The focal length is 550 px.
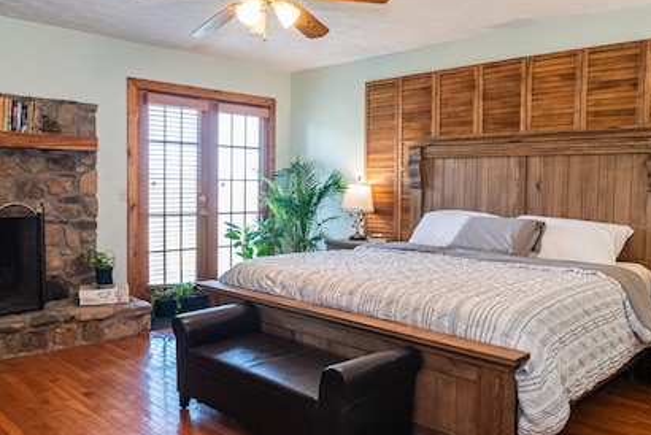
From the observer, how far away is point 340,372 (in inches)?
89.3

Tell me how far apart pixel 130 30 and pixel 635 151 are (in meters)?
4.14

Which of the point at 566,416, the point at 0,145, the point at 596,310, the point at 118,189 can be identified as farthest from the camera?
the point at 118,189

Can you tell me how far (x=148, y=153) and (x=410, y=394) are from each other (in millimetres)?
3712

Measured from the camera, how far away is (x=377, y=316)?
2.84 meters

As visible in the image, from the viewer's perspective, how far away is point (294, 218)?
228 inches

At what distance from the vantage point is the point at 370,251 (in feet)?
14.5

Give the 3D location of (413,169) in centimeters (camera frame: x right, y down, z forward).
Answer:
(82, -46, 519)

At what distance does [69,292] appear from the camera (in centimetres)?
472

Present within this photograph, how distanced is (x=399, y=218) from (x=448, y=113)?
111 cm

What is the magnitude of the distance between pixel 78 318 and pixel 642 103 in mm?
4594

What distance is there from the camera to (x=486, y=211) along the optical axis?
15.7 ft

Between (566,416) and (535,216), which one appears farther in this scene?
(535,216)

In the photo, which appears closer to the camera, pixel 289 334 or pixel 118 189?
pixel 289 334

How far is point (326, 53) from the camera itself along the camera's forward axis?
5.47 m

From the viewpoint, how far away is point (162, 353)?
166 inches

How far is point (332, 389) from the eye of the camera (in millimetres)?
2276

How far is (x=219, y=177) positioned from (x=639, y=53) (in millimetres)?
3961

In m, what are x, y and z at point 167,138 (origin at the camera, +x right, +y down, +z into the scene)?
(-1.59, -0.79, 5.42)

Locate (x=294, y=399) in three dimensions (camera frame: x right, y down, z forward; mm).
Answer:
(-141, 813, 2445)

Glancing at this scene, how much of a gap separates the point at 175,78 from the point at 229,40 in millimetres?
790

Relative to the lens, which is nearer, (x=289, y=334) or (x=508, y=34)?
(x=289, y=334)

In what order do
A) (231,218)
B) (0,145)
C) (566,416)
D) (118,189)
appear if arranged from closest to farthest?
(566,416), (0,145), (118,189), (231,218)
